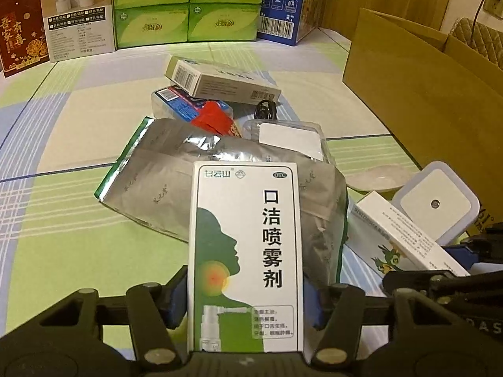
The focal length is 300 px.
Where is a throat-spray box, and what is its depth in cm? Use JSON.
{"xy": [244, 232], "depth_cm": 12.7}
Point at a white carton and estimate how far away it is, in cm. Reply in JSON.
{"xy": [384, 237], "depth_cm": 18.3}
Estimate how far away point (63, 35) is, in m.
0.368
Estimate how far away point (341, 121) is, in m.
0.343
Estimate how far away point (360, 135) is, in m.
0.328
